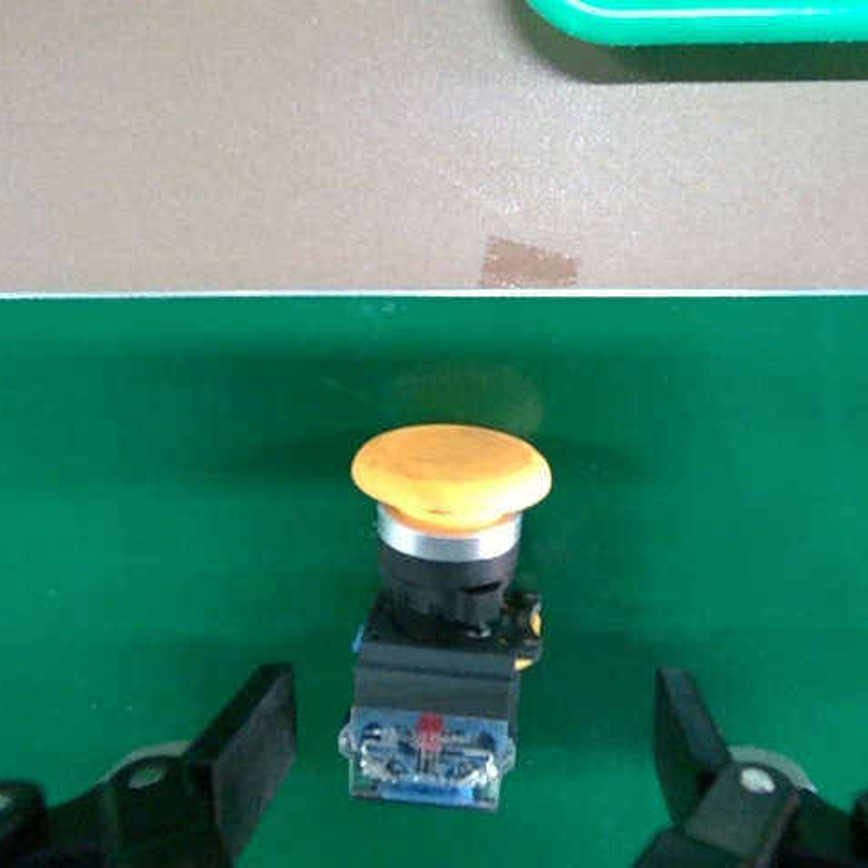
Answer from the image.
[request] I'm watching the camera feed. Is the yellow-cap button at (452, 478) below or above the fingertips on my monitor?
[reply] Above
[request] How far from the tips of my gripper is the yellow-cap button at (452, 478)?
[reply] About 0.06 meters
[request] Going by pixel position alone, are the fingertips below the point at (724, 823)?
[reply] No
